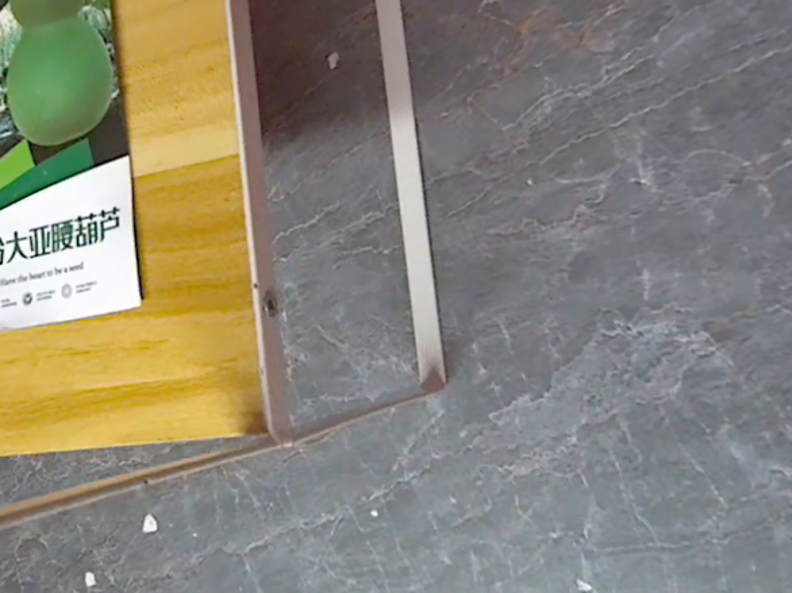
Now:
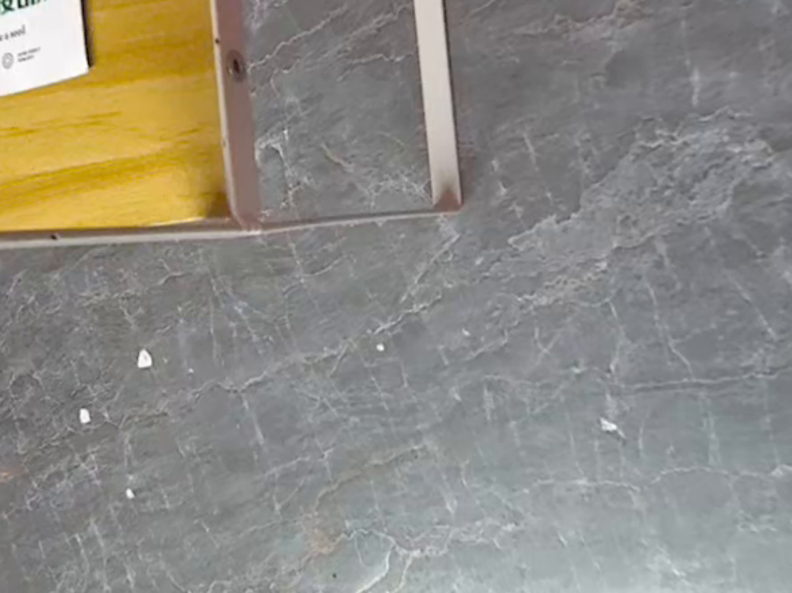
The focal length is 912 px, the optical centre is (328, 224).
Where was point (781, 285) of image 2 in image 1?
[728, 459]
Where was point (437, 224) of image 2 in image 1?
[424, 401]
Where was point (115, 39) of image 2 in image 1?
[164, 278]
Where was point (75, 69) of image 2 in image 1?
[128, 302]
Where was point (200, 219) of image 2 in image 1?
[240, 435]
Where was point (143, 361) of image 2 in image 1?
[149, 525]
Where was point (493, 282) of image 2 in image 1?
[476, 454]
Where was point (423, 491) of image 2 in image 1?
out of view
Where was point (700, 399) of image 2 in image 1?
[664, 561]
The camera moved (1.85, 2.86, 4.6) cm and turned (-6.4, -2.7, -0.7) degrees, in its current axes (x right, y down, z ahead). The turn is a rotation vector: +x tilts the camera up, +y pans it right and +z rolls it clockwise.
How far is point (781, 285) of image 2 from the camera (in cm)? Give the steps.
In image 1: (728, 459)
Lens distortion: small, but non-square pixels can throw off triangulation
Estimated depth ≈ 31.4 cm
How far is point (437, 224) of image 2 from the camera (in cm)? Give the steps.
In image 1: (424, 401)
Lens distortion: small, but non-square pixels can throw off triangulation
Estimated depth ≈ 37.2 cm
